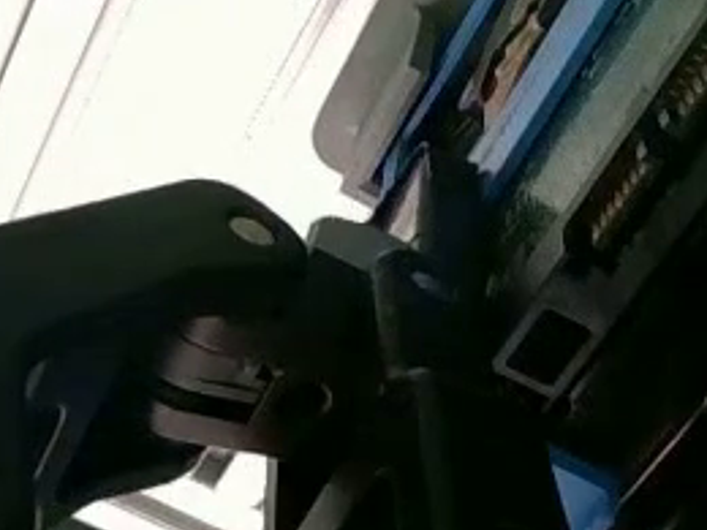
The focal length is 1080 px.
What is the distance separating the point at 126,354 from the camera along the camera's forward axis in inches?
4.08

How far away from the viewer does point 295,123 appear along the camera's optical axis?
0.920 ft

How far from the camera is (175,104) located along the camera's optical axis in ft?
0.927

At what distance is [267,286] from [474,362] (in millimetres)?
24

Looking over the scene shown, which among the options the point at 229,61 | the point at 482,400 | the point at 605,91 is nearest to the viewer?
the point at 482,400

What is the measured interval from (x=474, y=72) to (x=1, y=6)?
137mm

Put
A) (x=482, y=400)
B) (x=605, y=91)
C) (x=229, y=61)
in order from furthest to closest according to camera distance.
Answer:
(x=229, y=61), (x=605, y=91), (x=482, y=400)

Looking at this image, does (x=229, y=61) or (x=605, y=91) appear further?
(x=229, y=61)

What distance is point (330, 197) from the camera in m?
0.289

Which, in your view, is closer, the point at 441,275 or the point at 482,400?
the point at 482,400

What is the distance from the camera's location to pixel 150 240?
10.6 cm

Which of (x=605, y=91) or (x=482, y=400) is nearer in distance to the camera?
(x=482, y=400)

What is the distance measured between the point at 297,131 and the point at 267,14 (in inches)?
1.20

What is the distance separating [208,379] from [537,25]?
0.089m

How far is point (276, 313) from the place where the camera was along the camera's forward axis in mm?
107

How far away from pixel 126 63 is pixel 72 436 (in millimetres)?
193

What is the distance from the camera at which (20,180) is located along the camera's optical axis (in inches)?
11.81

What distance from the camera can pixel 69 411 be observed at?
0.099 meters

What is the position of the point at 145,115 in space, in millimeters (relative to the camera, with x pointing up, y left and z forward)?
(38, 53, 285)

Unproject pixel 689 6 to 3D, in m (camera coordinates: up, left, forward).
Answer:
(0.027, -0.035, 0.111)

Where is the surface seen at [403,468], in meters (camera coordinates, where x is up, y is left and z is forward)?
(-0.017, -0.004, 0.091)

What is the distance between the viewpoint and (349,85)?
0.264 metres

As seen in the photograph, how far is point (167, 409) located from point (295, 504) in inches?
0.65
